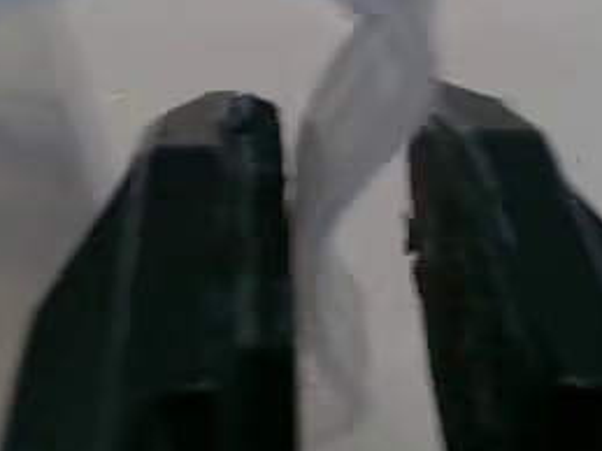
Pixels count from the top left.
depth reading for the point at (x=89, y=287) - 68 millimetres
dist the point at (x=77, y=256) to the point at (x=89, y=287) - 3 millimetres
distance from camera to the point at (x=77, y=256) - 70 millimetres
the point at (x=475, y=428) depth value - 71 millimetres
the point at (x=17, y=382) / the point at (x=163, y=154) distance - 22 millimetres
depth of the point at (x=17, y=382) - 64 millimetres
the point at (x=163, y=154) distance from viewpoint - 76 millimetres
